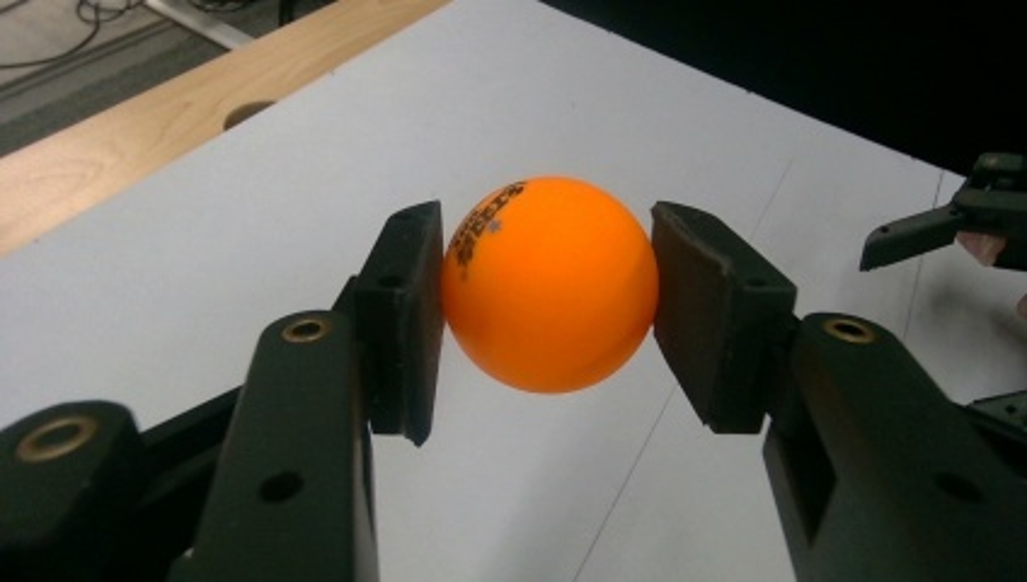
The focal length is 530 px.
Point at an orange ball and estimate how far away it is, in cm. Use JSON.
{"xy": [551, 280], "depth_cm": 9.8}
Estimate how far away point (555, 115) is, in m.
0.372
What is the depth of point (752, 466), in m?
0.230
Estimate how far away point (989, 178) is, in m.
0.243
